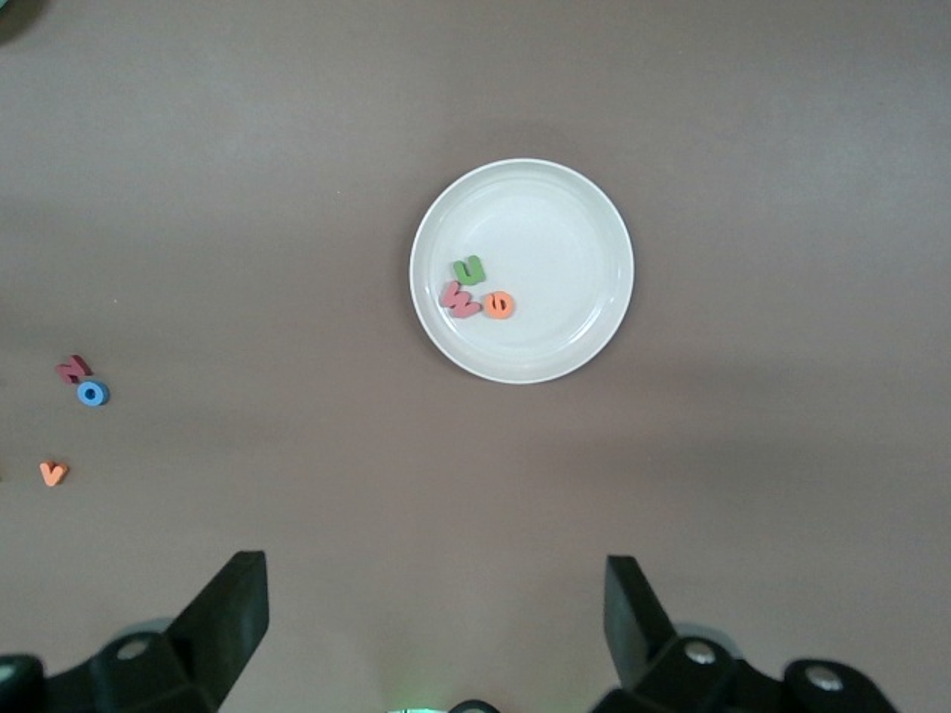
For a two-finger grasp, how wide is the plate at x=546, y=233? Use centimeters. 19.8 centimeters wide.
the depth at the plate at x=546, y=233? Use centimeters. 52.0 centimeters or so.
